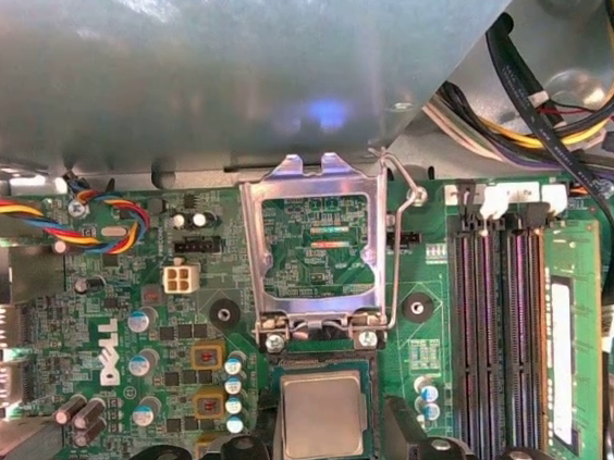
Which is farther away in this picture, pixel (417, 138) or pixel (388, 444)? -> pixel (417, 138)
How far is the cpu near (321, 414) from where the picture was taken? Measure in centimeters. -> 15.4
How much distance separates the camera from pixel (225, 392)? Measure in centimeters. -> 16.0
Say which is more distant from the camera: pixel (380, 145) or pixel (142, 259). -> pixel (142, 259)
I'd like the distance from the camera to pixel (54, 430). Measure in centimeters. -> 16.0
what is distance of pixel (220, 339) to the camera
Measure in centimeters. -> 16.5
